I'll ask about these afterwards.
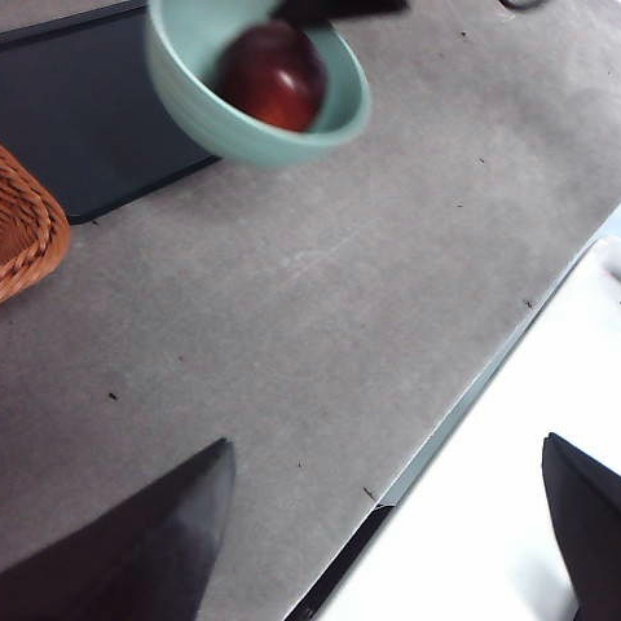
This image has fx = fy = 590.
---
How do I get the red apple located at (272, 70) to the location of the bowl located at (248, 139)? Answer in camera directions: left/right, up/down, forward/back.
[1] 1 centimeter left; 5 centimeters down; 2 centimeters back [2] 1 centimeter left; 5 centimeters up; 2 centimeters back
[1]
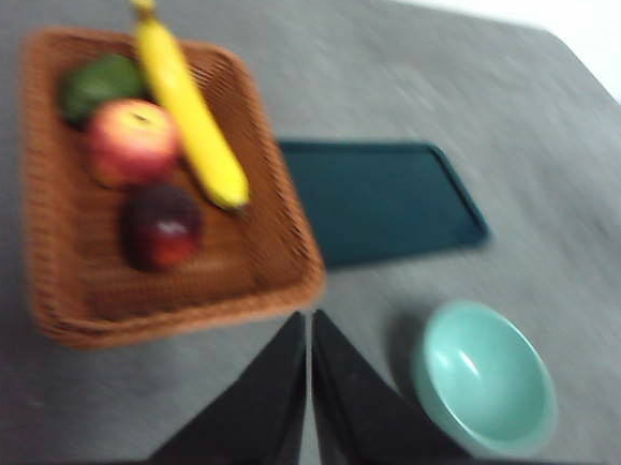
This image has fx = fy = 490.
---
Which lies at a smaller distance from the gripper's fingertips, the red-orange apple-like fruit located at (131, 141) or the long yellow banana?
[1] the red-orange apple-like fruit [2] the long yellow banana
[1]
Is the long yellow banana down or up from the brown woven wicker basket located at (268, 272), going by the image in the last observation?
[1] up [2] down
[1]
